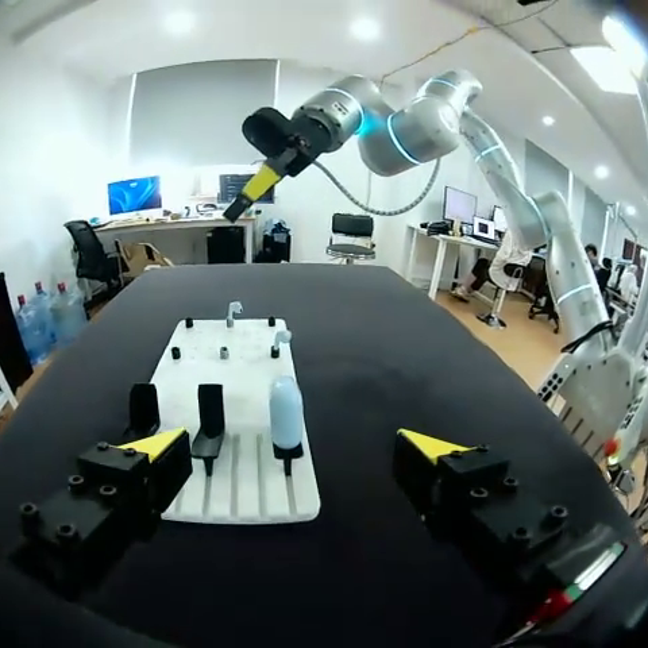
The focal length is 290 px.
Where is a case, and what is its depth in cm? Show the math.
Position in the image: (288, 409)
Edge pixels: (270, 426), (302, 425)
Span in pixels = sqrt((302 - 270)^2 + (426 - 425)^2) = 32 px
True span ≈ 2.2 cm
Distance from the camera = focal length * true span / span in pixels = 290 * 2.2 / 32 = 19.9 cm
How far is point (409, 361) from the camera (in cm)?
35.2
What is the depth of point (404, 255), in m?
2.654
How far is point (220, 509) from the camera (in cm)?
16.2
